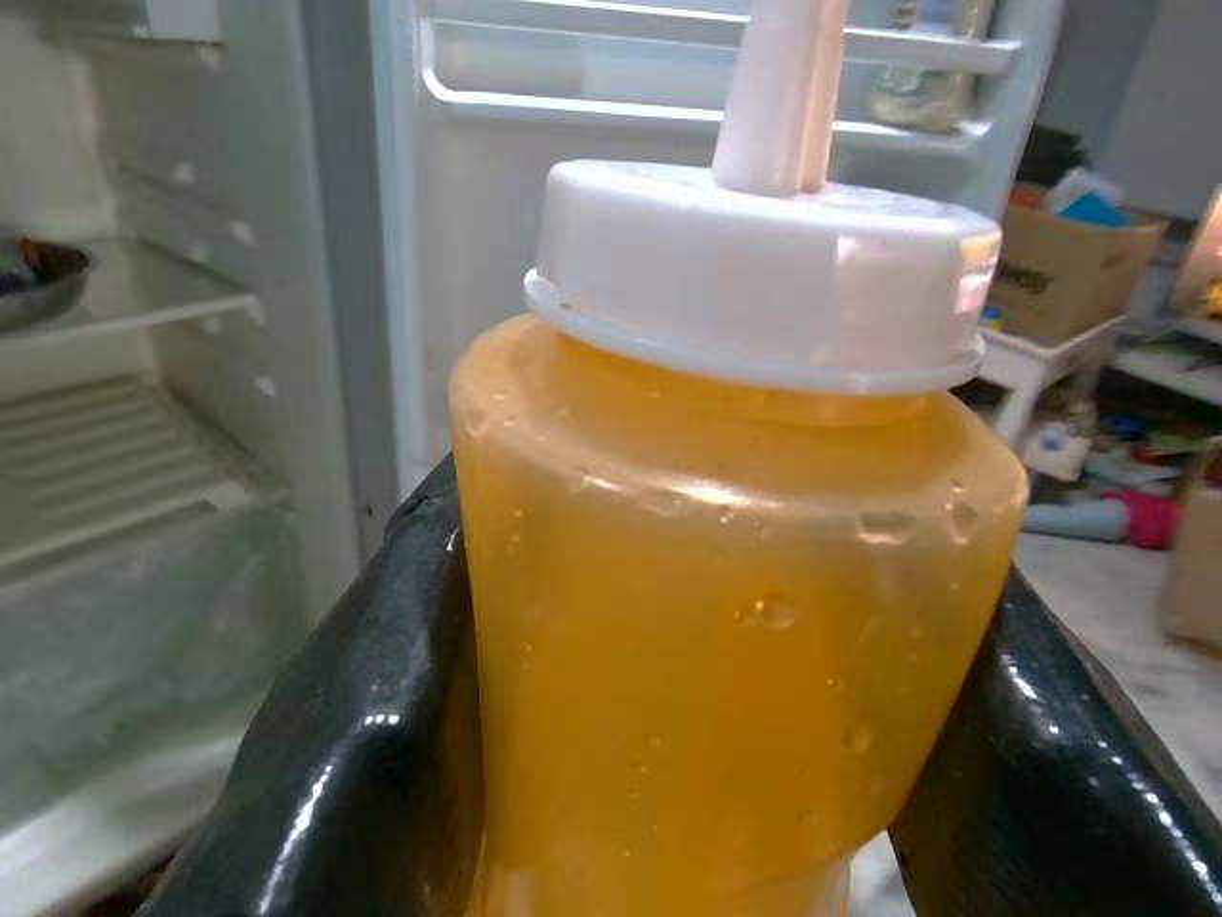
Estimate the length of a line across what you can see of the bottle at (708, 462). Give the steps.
Real size ≈ 4.6 cm
Endpoints: (459, 478), (1002, 445)
Apparent size = sqrt((1002 - 459)^2 + (478 - 445)^2) = 544 px
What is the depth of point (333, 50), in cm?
45.3
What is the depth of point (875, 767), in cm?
6.2
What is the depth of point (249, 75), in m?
0.499
